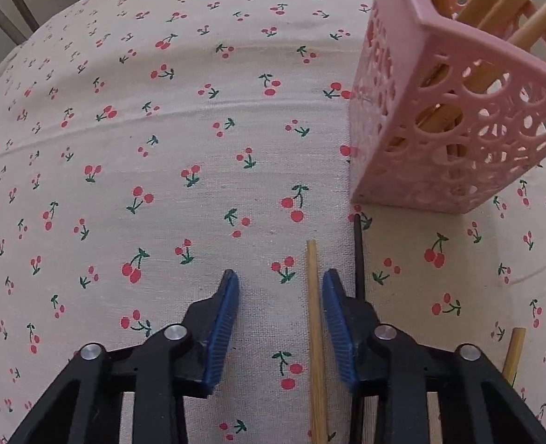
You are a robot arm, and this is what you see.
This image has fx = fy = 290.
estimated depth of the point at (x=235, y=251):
13 cm
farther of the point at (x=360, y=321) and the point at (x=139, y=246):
The point at (x=139, y=246)
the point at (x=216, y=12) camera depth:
18 cm
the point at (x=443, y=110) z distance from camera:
7 cm
